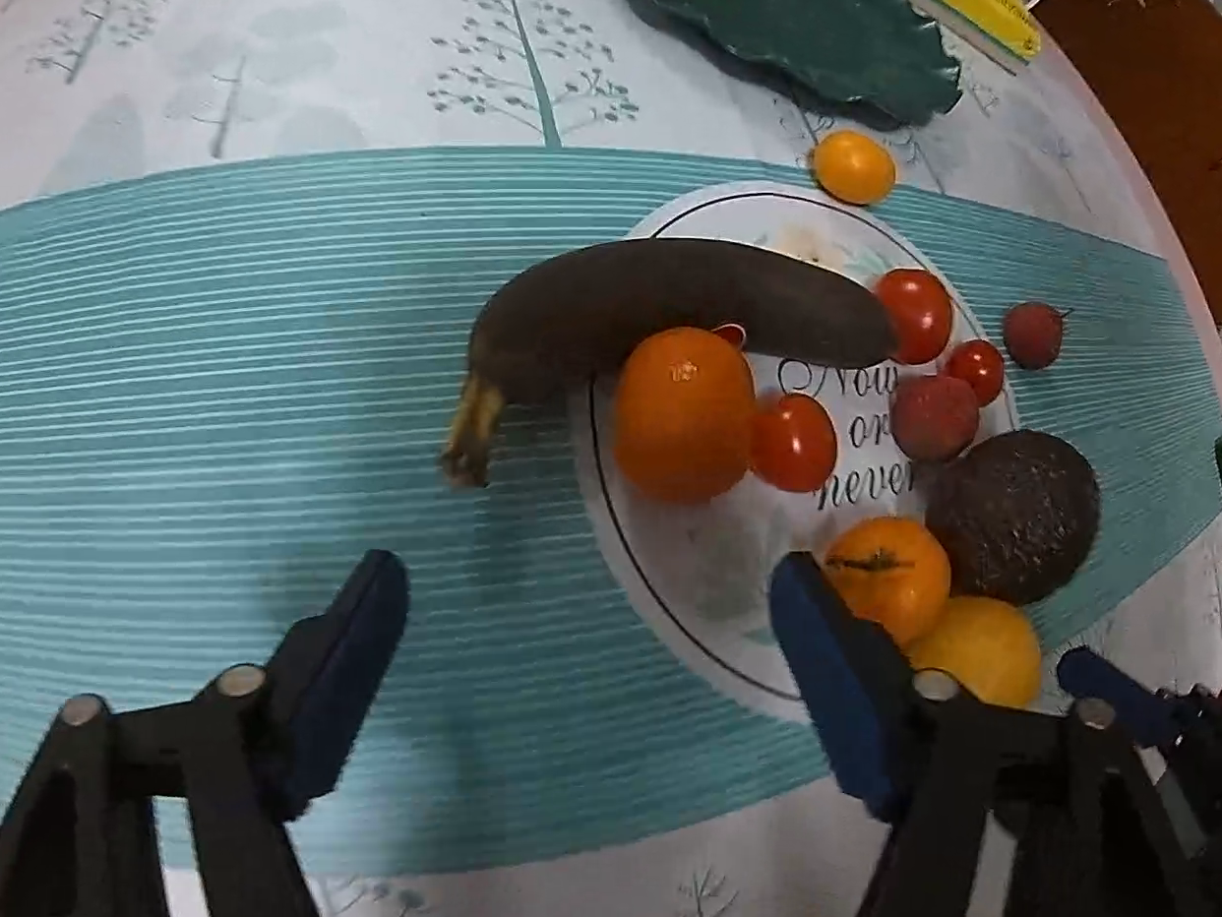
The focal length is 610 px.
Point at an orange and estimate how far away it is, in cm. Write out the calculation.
Position in the image: (685, 389)
Edges: (671, 502), (695, 329)
Apparent size = √((695 - 671)² + (502 - 329)²) = 175 px
Real size ≈ 4.4 cm
Distance = focal length × real size / apparent size = 610 × 4.4 / 175 = 15.3 cm
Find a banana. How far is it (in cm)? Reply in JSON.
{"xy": [571, 318], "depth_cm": 15.2}
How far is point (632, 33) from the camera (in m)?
0.25
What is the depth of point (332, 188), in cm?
18.4
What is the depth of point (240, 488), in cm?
14.6
